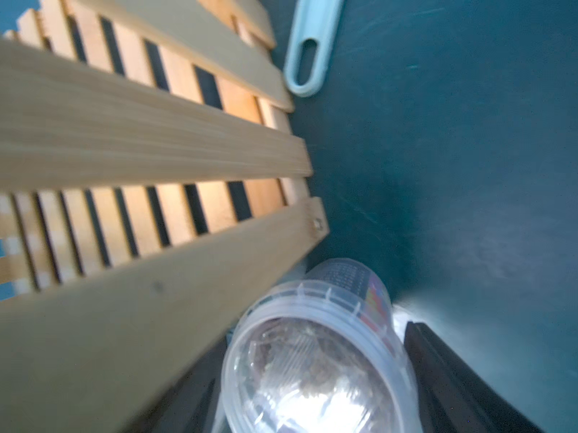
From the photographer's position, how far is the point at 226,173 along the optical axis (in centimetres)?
7.4

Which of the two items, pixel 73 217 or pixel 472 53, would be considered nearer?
pixel 472 53

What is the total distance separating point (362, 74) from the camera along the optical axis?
0.125 metres

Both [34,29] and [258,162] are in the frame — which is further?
[34,29]

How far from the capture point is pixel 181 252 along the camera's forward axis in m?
0.056

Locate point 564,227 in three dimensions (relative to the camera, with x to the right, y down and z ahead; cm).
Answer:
(12.6, 0.5, 9.9)

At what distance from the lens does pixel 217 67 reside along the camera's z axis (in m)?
0.085

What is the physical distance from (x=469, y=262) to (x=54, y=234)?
0.295 meters

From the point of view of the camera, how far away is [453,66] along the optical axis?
0.108 metres

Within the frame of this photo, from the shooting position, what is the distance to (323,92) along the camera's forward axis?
135 mm

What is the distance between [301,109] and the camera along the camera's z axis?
5.55 inches

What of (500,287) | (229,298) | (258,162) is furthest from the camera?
(500,287)

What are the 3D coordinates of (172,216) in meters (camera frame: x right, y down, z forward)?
(-0.074, -0.001, 0.166)

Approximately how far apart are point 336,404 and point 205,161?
0.271ft

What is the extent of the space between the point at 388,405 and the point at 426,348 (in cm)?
2.1

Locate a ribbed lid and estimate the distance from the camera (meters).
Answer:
(314, 356), 0.084 meters

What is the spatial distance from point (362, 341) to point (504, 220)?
9.6cm

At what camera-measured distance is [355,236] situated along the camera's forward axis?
0.451 feet
